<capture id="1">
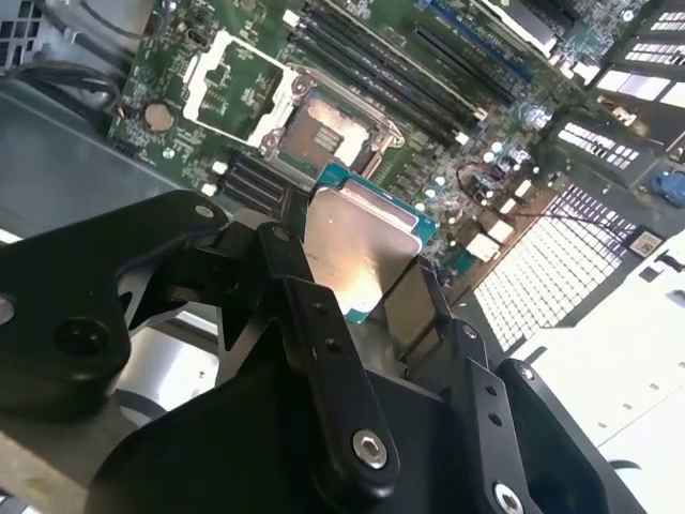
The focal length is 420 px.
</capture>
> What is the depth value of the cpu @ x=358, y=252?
~146 mm
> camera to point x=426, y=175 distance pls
~340 mm
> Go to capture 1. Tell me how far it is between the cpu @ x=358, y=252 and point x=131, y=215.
~76 mm
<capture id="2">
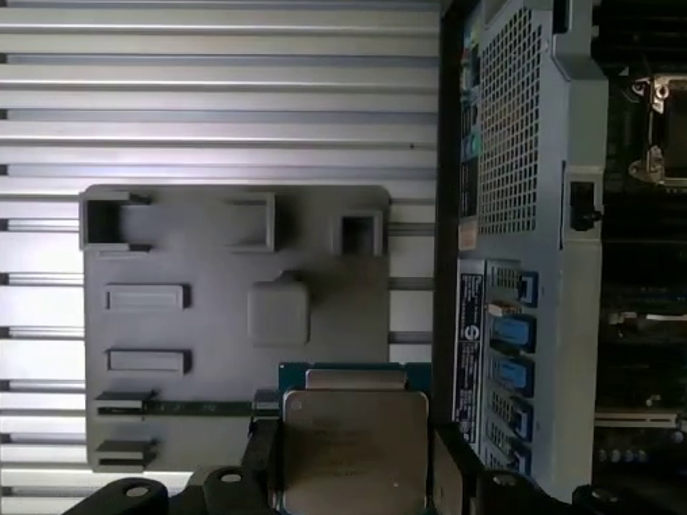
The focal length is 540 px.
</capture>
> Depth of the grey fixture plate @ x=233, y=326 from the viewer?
~377 mm
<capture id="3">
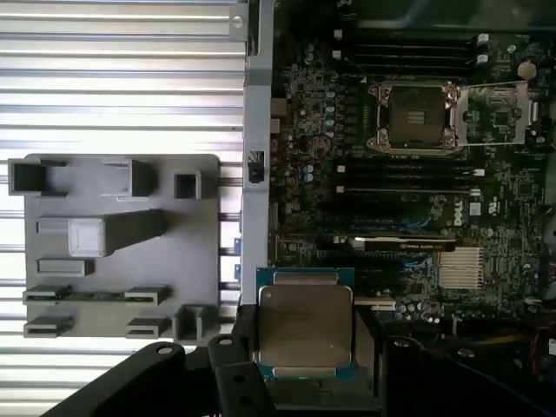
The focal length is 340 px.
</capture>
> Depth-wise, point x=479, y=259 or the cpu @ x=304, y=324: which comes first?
the cpu @ x=304, y=324
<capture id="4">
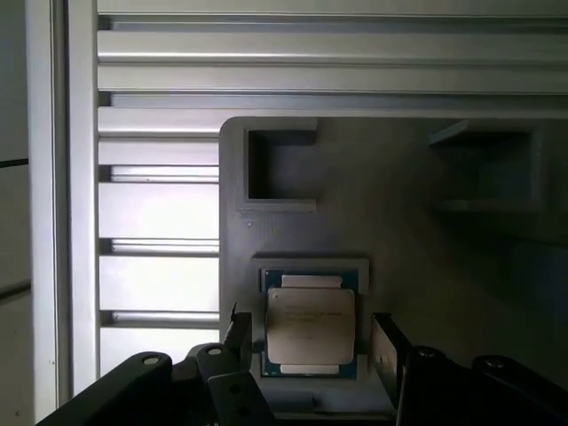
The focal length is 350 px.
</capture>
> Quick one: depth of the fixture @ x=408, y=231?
~180 mm
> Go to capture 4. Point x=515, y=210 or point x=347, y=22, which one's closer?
point x=515, y=210
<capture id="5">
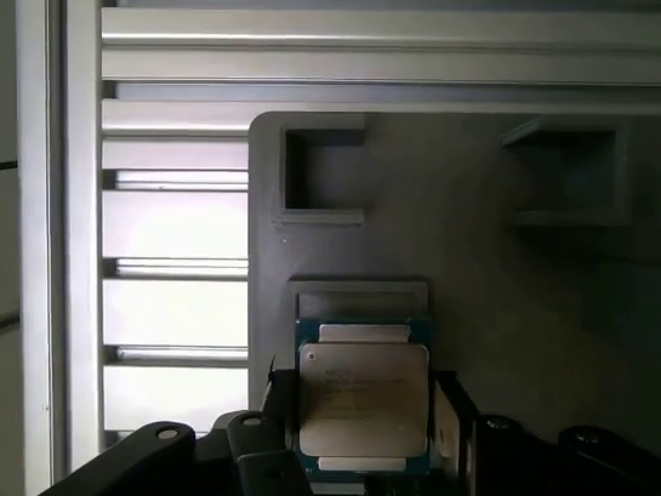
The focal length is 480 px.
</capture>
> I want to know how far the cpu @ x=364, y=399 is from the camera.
~156 mm
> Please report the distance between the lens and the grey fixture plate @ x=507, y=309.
~208 mm
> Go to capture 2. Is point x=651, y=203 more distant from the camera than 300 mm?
yes
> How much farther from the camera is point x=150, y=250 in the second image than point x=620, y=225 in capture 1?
126 mm
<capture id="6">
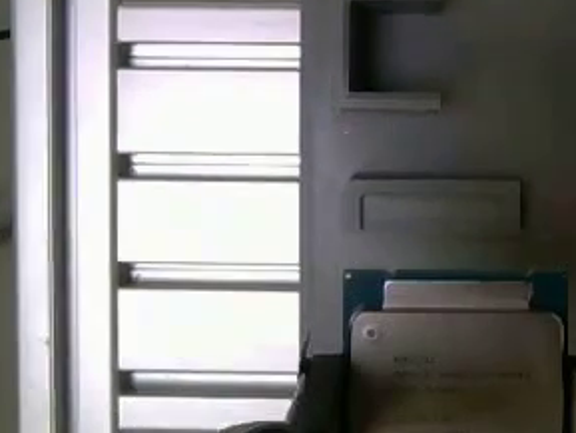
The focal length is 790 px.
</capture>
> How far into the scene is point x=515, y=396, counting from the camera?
~155 mm
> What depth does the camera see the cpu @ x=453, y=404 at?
~157 mm
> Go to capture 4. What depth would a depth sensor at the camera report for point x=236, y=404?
~77 mm
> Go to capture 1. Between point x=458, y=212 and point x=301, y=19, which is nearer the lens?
point x=301, y=19
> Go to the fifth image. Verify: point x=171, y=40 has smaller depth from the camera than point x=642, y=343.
no
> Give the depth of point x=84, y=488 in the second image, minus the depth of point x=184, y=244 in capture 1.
287 mm
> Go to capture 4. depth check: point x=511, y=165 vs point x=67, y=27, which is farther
point x=67, y=27
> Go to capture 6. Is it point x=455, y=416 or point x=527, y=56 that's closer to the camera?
point x=455, y=416
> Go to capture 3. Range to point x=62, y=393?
~402 mm
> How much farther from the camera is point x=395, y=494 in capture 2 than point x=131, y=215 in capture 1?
65 mm
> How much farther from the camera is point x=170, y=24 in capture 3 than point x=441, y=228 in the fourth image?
197 mm
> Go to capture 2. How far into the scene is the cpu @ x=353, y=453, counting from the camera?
~155 mm
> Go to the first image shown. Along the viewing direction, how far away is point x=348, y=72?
~300 mm
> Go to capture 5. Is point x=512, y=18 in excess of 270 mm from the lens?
no
